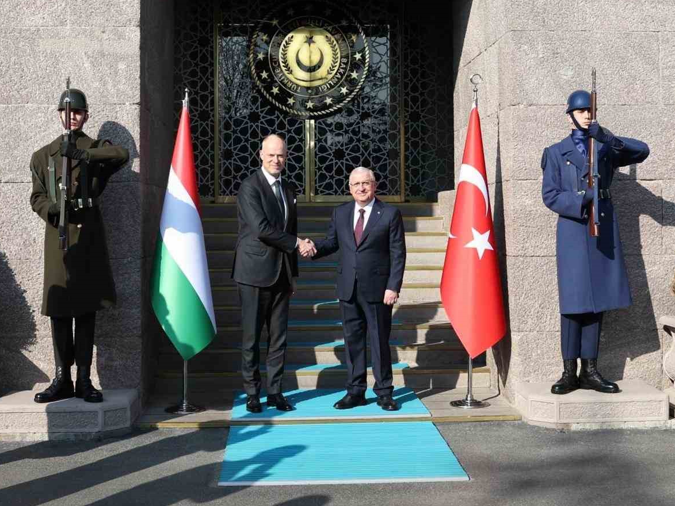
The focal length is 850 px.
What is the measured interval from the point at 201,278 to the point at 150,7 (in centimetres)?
240

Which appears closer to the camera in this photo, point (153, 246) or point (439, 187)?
point (153, 246)

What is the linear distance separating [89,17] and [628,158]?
14.0 ft

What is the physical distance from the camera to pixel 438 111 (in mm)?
10465

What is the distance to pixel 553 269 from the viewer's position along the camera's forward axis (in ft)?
22.3

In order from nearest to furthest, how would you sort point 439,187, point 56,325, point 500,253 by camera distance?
point 56,325 < point 500,253 < point 439,187

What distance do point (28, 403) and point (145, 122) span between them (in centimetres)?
239

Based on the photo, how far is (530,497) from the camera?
4.71m

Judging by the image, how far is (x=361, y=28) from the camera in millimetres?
10382

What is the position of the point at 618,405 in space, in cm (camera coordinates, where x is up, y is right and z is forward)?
(-112, 206, 628)

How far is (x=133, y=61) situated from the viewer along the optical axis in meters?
6.63

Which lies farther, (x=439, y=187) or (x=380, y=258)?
(x=439, y=187)

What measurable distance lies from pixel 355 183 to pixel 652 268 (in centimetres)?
251

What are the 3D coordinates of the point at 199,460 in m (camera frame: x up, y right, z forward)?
(-1.32, -0.88, 5.42)

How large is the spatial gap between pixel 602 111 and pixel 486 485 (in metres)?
3.36

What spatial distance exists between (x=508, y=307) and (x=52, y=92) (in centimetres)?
399

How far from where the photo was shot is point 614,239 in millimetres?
6396

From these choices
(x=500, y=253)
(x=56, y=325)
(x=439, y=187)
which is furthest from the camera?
(x=439, y=187)

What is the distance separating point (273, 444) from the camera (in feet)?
19.0

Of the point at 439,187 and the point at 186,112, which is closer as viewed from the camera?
the point at 186,112

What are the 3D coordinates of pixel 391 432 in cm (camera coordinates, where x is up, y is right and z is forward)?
(-127, 38, 608)

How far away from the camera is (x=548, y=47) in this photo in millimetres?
6803

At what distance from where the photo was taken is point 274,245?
6506 millimetres
